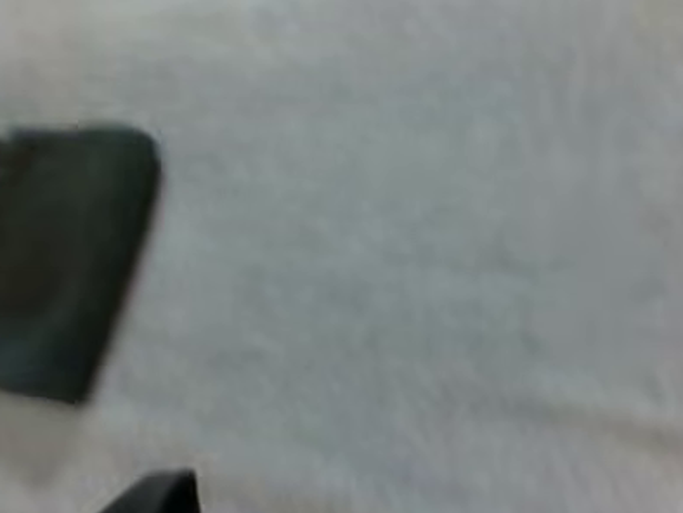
How much distance separates the camera from the point at (581,61)?
=> About 44.3 cm.
How long would a straight line from the point at (557,94) to the point at (214,179) be?
=> About 17.1 cm.
What distance is there between the point at (399,120) and the point at (349,409)?
=> About 13.3 cm.
The point at (214,179) vs the point at (557,94): is the first one nearer the camera?
=> No.
